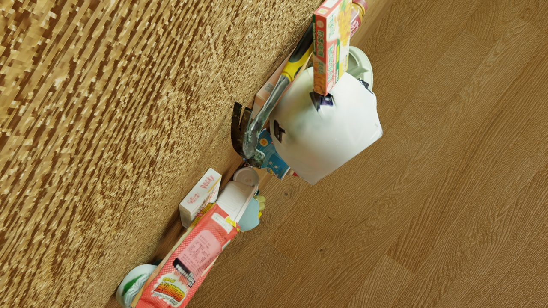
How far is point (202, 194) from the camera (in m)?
0.711
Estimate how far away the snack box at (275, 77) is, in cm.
69.9
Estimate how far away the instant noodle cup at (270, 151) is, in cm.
97.7
